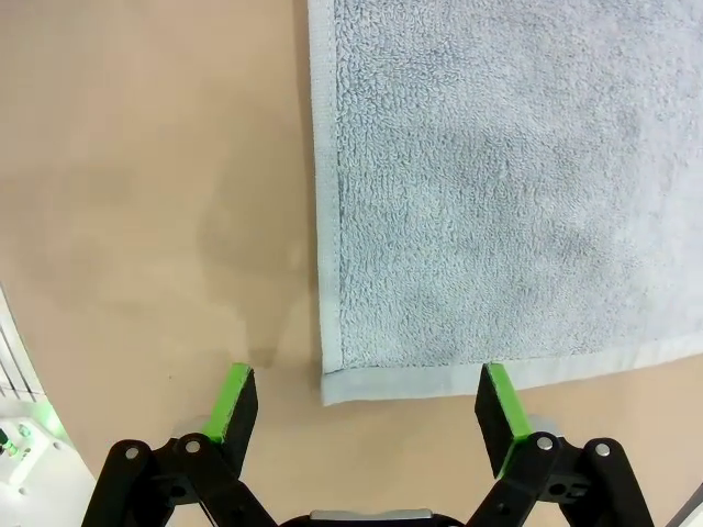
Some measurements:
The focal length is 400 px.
Q: Guess how far the spot at [232, 124] is from the lens.
A: ~0.117m
Q: Guess how far the spot at [550, 191] is from the lens.
A: ~0.132m
Q: Guess how far the spot at [59, 357] is from the lens.
A: ~0.148m
Q: Guess how far the spot at [344, 77] is from the lens.
A: ~0.113m
Q: Guess how far the spot at [514, 368] is from the lens.
A: ~0.165m
Q: Guess how far the spot at [671, 441] is from the lens.
A: ~0.220m
Q: What's the distance to the spot at [287, 124] from the camera position?
A: ~0.118m
Q: distance from the spot at [59, 357] to the spot at [514, 368]?
A: ~0.211m
